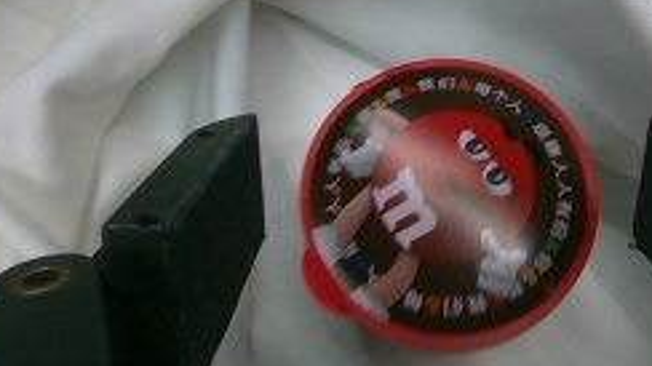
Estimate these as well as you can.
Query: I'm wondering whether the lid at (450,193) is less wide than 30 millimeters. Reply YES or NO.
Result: NO
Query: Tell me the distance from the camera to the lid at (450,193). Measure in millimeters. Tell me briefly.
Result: Roughly 120 millimeters from the viewpoint.
